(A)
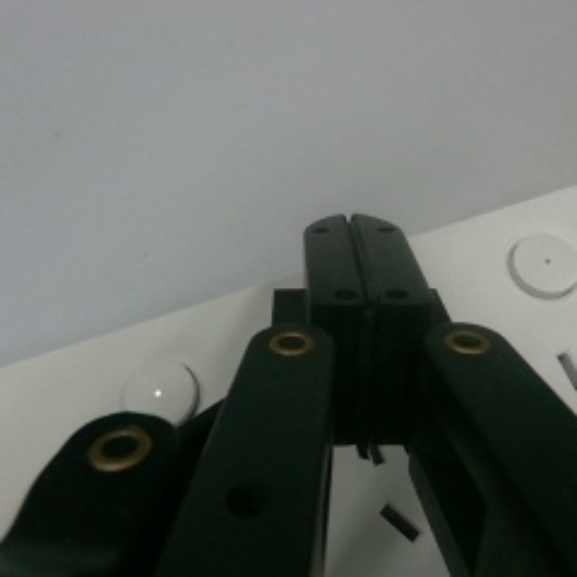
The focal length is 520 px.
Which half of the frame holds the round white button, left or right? right
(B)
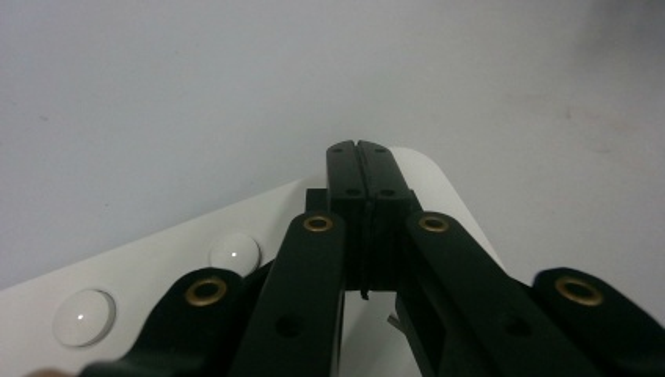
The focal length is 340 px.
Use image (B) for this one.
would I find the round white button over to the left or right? left
